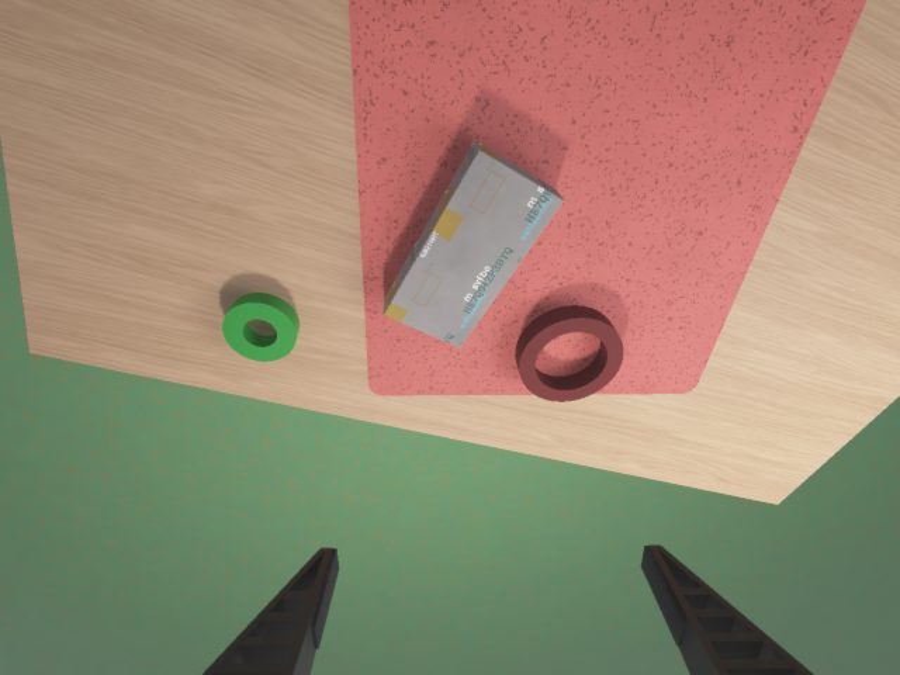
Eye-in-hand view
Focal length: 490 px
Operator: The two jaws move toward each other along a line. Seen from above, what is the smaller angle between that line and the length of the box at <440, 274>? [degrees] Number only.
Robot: 60
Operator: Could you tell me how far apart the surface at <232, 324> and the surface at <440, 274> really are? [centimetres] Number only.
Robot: 20.3
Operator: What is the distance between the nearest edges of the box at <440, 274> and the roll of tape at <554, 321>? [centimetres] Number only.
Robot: 6.1
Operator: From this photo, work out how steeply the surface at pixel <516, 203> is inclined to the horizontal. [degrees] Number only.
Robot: 0
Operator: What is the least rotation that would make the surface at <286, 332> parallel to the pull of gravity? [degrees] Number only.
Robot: 89
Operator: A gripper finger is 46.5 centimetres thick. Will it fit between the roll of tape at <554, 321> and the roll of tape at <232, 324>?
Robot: No.
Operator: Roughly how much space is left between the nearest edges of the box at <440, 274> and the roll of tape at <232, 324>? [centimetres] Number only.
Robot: 8.7
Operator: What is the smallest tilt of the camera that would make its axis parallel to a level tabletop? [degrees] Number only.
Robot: 55
